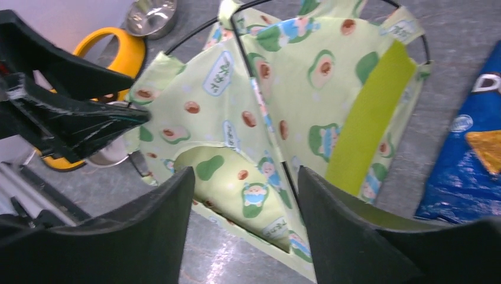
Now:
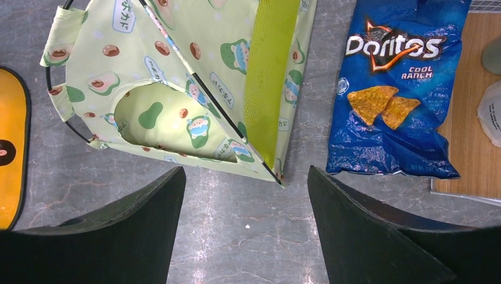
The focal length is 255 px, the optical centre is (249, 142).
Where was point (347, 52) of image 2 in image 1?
[476, 89]
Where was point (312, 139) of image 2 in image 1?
[406, 174]
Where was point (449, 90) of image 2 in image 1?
out of view
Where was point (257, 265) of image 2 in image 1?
out of view
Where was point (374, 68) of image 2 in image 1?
out of view
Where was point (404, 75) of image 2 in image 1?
out of view
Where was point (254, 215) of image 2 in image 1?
hidden
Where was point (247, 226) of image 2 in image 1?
hidden
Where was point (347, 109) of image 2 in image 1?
[464, 148]
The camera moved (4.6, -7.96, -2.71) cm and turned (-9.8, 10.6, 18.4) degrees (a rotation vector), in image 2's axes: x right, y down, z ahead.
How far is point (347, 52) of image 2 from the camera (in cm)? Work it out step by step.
Same point in image 1: (476, 89)
Lens distortion: small
With the camera's turn undone = (476, 89) rotated by (9.8, -10.6, -18.4) degrees = (383, -7)
Shift in y = -7 - 52 = -59 px
Pixels from centre = -7 - 142 = -149 px
Depth = (focal length * move down - pixels from centre * move ahead) / shift = (255 * (-7.96) - (-149) * (-2.71)) / (-59) = (-2029.8 - 403.79) / (-59) = -2433.59 / (-59) = 41.2 cm
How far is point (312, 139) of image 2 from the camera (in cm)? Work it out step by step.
Same point in image 1: (406, 174)
Lens distortion: small
With the camera's turn undone = (406, 174) rotated by (9.8, -10.6, -18.4) degrees = (344, 90)
Shift in y = 90 - 139 = -49 px
Pixels from centre = 90 - 142 = -52 px
Depth = (focal length * move down - pixels from centre * move ahead) / shift = (255 * (-7.96) - (-52) * (-2.71)) / (-49) = (-2029.8 - 140.92) / (-49) = -2170.72 / (-49) = 44.3 cm
